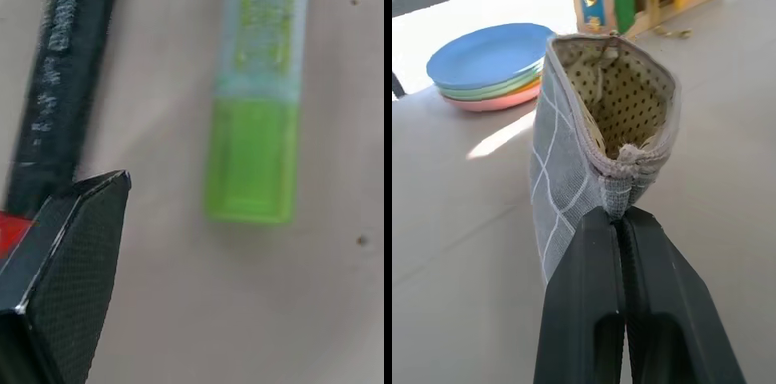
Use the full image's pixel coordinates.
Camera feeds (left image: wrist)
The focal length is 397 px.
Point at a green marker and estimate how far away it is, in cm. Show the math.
Position in the image: (259, 75)
Opposite edges: (220, 60), (301, 65)
Size in the image = √((301 − 220)² + (65 − 60)²) = 81 px
Physical size ≈ 2.4 cm
Distance = focal length × physical size / size in the image = 397 × 2.4 / 81 = 11.8 cm
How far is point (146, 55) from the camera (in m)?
0.124
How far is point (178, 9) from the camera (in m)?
0.124
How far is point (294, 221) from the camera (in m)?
0.114
